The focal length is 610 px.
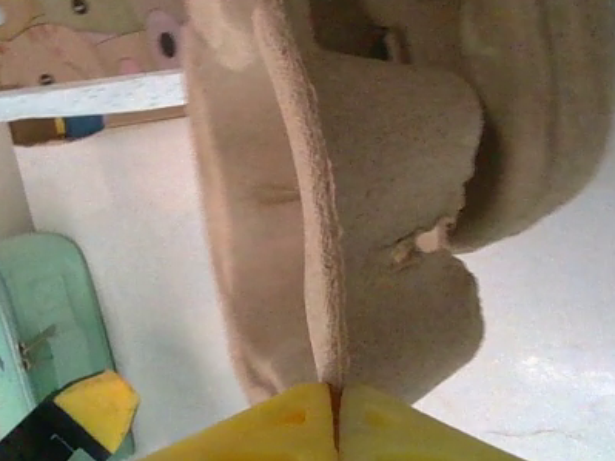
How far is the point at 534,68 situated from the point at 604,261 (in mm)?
100

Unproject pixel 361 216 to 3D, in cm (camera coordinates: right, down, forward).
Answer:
(0.9, -0.2, 9.7)

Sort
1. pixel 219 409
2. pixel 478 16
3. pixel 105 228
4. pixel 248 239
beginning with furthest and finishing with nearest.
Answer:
pixel 105 228 > pixel 219 409 > pixel 248 239 > pixel 478 16

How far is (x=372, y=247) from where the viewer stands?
0.100 meters

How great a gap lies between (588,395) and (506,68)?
0.147 m

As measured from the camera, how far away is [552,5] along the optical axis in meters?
0.135

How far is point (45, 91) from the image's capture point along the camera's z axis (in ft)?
0.606

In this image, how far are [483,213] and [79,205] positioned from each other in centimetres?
52.0

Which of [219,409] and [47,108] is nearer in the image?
[47,108]

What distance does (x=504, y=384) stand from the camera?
0.256 meters

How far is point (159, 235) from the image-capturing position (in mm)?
474

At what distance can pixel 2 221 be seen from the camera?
2.534ft

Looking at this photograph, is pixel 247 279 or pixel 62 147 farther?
pixel 62 147

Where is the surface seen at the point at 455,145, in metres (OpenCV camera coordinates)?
(0.029, -0.017, 0.116)

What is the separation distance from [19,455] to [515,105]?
415mm

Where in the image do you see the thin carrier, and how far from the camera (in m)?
[378,137], 0.099 m

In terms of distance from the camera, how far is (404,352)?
11.0cm

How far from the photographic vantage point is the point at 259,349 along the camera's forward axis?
0.522ft
